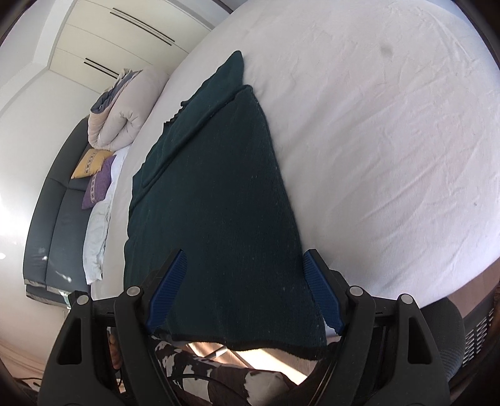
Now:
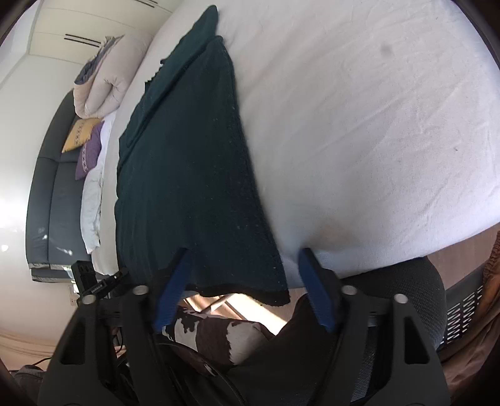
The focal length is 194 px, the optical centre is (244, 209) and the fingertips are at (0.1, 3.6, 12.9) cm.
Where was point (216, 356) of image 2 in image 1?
[230, 403]
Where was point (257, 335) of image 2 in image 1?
[278, 384]
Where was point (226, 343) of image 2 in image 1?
[243, 392]
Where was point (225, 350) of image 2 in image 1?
[241, 398]
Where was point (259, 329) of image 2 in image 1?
[282, 379]
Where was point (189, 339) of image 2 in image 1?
[200, 387]
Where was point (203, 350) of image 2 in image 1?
[215, 398]
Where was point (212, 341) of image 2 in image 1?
[227, 390]
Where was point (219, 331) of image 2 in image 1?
[235, 380]
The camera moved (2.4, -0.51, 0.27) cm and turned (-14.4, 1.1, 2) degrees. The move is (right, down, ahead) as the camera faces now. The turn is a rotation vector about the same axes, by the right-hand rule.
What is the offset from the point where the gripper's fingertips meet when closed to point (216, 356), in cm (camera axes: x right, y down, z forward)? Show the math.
Same point in image 1: (230, 403)
Lens distortion: too large to triangulate
Estimated depth ~ 20.2 cm
Right of the camera ~ -3.8 cm
Down from the camera ~ 19.6 cm
Offset = (right, down, depth) - fingertips = (-3.8, 19.6, 20.2) - (0.1, 3.6, 12.9) = (-3.9, 16.0, 7.3) cm
Between the fingers? no
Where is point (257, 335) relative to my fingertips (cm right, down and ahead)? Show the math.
Same point in image 1: (278, 384)
Lens distortion: too large to triangulate
Estimated depth ~ 18.8 cm
Right of the camera ~ 1.4 cm
Down from the camera ~ 14.5 cm
Offset = (right, down, depth) - fingertips = (1.4, 14.5, 18.8) - (0.1, 3.6, 12.9) = (1.3, 10.9, 5.9) cm
Between the fingers? no
